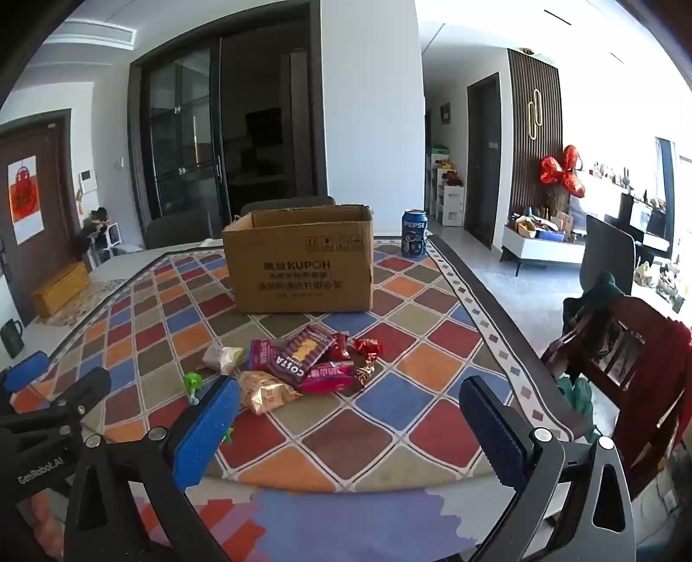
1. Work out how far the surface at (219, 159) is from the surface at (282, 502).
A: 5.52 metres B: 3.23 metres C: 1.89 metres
C
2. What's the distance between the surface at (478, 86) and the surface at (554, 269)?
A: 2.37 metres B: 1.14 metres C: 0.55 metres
A
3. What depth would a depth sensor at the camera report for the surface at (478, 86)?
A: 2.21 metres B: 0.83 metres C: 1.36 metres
A
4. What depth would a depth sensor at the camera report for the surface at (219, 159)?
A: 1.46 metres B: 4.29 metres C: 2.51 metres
A
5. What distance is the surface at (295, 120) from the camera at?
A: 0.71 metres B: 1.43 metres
B
